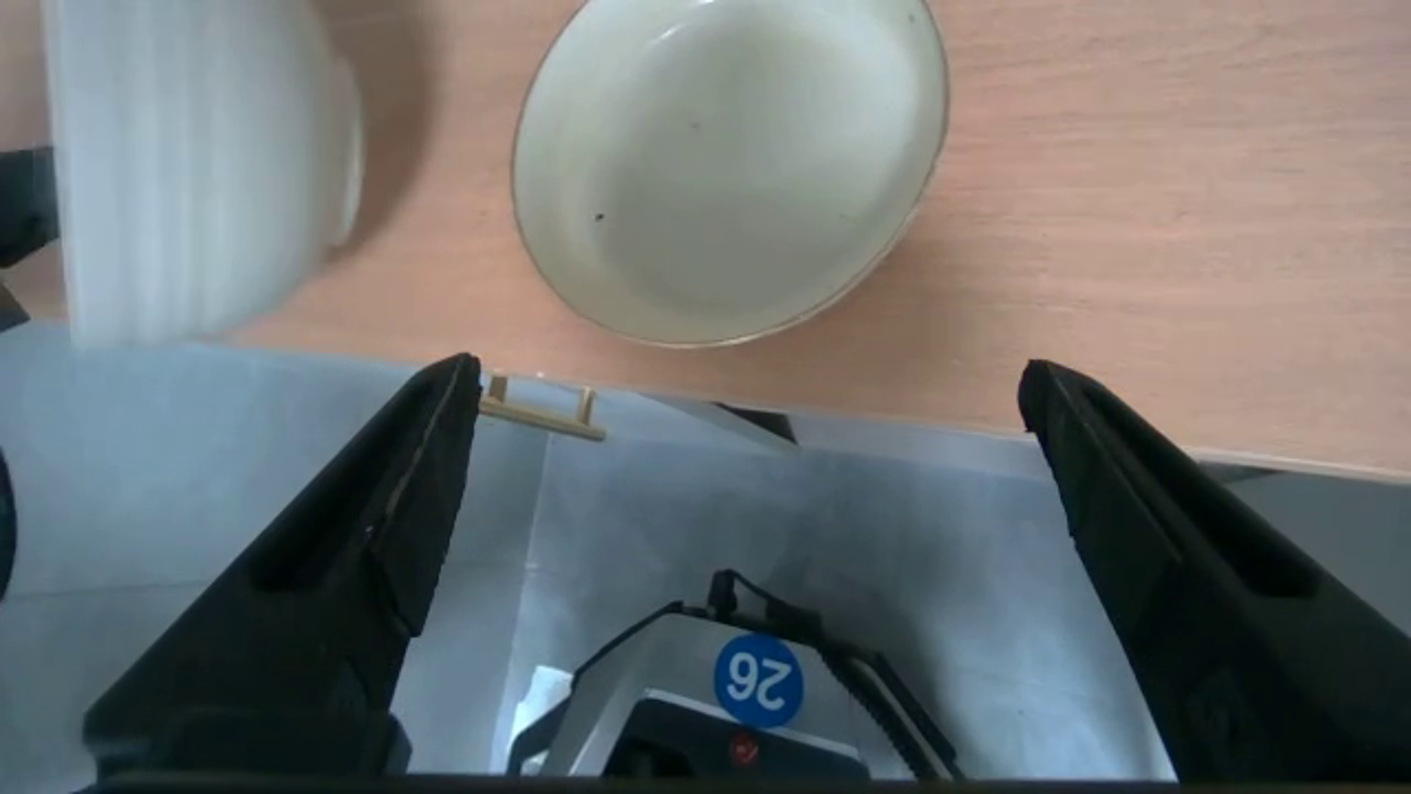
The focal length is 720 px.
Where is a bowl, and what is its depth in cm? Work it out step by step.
Position in the image: (733, 135)
Edges: (514, 173), (931, 173)
Size in pixels = 931 - 514 = 417 px
Real size ~ 14.3 cm
Distance = focal length * real size / size in pixels = 720 * 14.3 / 417 = 24.7 cm
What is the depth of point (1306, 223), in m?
0.202
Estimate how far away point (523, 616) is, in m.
1.114
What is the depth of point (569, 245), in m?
0.259
